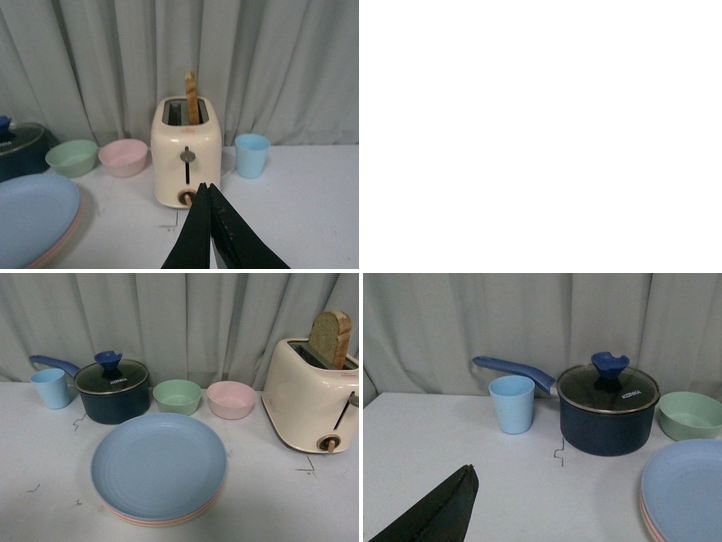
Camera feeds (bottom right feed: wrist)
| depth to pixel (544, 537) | 375 mm |
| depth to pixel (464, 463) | 497 mm |
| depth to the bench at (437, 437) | 555 mm |
